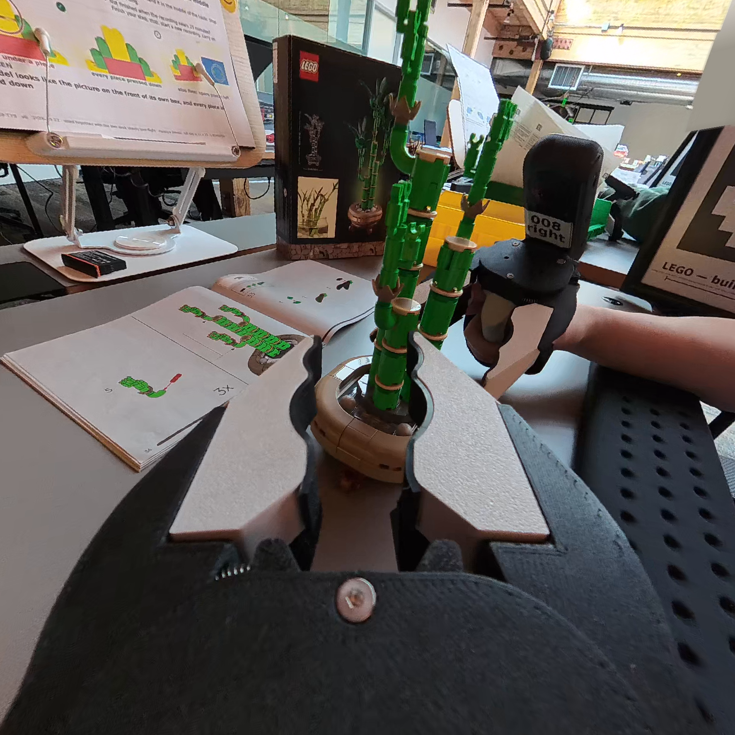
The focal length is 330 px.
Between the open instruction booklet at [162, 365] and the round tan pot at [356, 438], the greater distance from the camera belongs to the open instruction booklet.
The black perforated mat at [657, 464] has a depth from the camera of 25.2 cm.
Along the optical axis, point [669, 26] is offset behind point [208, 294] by 442.2 cm.
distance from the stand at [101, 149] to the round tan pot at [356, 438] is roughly 37.9 cm
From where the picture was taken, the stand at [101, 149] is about 32.1 cm away.
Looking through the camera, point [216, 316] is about 34.9 cm away.
